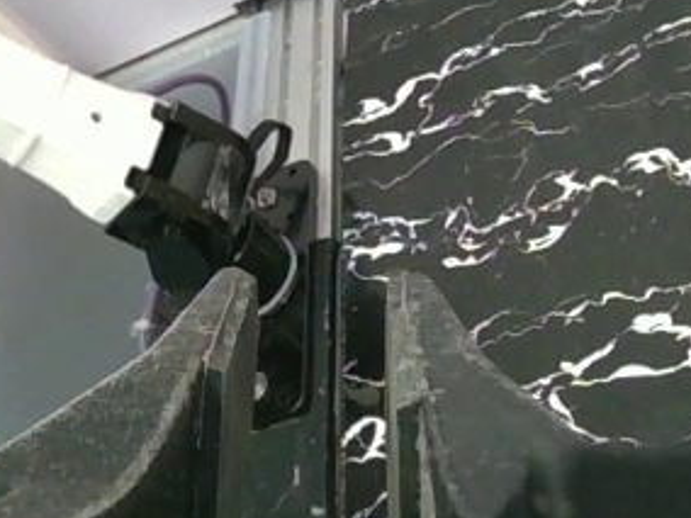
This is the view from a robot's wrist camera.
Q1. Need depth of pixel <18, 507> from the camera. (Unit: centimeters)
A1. Pixel <18, 507> sits about 7 centimeters away.

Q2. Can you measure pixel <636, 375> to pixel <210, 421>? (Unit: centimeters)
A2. Looks like 46 centimeters.

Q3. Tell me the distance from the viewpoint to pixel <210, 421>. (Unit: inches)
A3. 4 inches or so.

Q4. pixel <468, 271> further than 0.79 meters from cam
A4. no

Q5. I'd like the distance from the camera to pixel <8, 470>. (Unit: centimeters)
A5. I'd say 8 centimeters.

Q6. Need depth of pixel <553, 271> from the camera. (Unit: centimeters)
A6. Pixel <553, 271> sits about 60 centimeters away.

